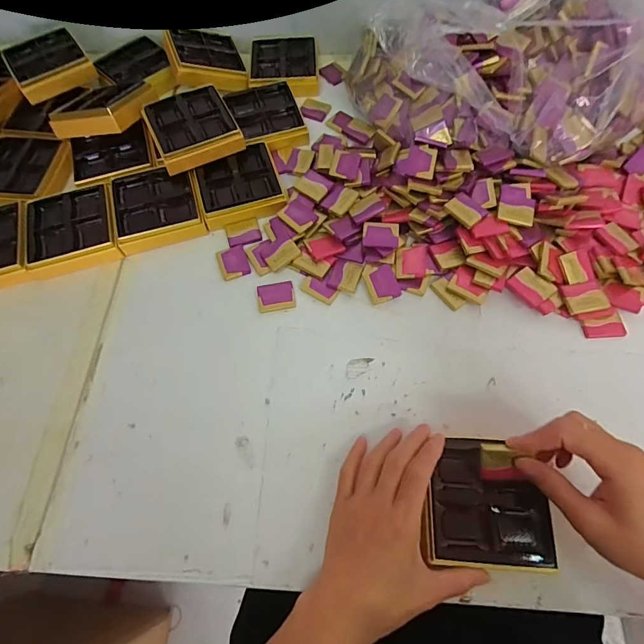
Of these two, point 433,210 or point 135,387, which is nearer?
point 135,387

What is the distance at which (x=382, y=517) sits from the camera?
12.32 inches

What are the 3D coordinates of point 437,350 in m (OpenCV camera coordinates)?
(0.118, 0.029, 0.420)

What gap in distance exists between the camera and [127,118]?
0.49m

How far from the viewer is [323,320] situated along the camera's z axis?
432 millimetres

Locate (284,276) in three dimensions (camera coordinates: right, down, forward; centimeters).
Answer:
(-4.2, -5.1, 44.9)

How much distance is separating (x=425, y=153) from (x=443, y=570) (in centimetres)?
41.3

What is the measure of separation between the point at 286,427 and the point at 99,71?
0.56 metres

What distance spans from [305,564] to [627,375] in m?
0.35

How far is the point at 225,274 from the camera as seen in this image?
0.45m

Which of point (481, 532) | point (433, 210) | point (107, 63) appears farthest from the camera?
point (107, 63)

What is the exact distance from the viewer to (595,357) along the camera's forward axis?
41.1 centimetres

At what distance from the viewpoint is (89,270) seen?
456 millimetres

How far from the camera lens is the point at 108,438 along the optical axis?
0.38 meters

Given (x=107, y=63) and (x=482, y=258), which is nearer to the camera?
(x=482, y=258)

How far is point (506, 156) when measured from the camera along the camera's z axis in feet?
1.56

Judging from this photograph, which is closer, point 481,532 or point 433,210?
point 481,532

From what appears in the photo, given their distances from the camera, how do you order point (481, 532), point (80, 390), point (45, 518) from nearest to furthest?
point (481, 532)
point (45, 518)
point (80, 390)

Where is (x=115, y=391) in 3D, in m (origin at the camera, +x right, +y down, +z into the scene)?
(-0.206, 0.069, 0.402)

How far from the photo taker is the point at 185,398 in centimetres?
40.1

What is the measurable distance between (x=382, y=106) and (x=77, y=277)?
43.2 centimetres

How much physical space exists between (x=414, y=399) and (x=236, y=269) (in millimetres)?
237

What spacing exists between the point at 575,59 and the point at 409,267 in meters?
0.34
